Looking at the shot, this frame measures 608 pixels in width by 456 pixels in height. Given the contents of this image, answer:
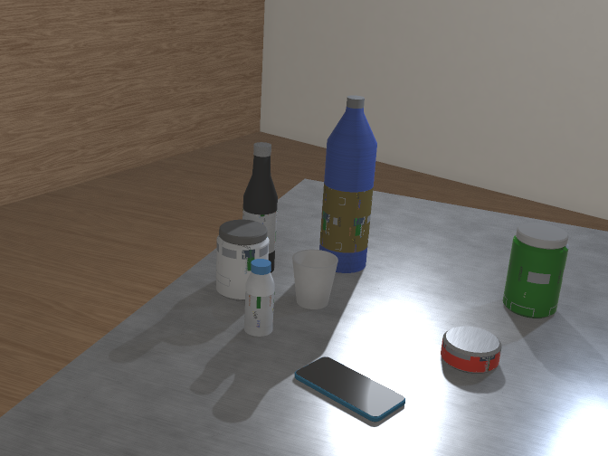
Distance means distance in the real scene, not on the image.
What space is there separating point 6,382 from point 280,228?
111.5 cm

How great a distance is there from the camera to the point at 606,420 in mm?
1084

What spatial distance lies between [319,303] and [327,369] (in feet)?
0.643

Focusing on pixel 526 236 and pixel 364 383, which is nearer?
pixel 364 383

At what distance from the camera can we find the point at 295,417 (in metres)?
1.046

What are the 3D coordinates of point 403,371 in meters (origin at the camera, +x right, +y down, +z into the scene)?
(0.142, 0.206, 1.166)

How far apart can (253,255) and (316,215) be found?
1.426 ft

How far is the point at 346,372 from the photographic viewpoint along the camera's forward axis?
1.139 metres

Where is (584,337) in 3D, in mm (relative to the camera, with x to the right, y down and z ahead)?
(443, 174, 1292)

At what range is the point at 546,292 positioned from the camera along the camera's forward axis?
132.0 centimetres

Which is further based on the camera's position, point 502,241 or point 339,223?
point 502,241

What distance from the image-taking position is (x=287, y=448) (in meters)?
0.986

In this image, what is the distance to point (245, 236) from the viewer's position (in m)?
1.296

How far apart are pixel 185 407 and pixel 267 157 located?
486 mm

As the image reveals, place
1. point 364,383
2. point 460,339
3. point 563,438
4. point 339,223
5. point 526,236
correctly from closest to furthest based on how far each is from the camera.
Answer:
point 563,438 → point 364,383 → point 460,339 → point 526,236 → point 339,223

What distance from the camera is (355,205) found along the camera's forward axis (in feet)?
4.645

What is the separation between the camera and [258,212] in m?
1.389
